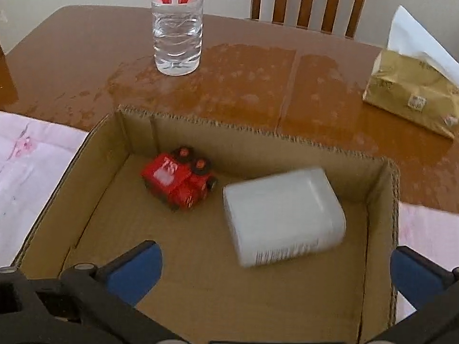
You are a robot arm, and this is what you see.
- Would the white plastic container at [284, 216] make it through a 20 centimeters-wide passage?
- yes
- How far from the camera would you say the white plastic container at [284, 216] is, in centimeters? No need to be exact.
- about 26 centimeters
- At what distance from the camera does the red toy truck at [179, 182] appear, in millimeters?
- about 281 millimeters
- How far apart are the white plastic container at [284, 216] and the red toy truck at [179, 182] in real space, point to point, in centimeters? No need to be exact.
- about 9 centimeters
